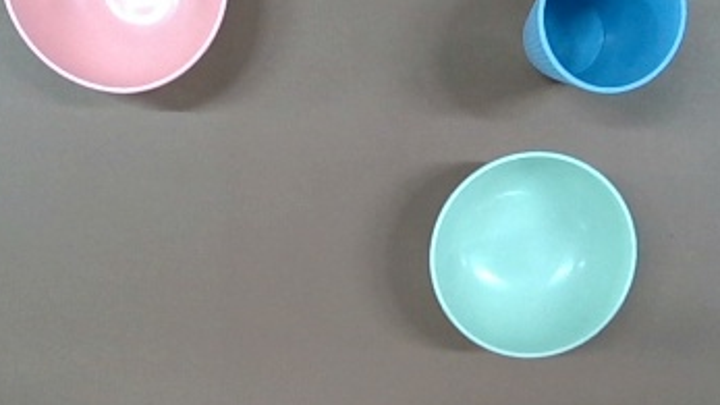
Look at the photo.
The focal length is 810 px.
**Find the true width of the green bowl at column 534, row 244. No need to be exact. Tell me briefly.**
I'd put it at 135 mm.

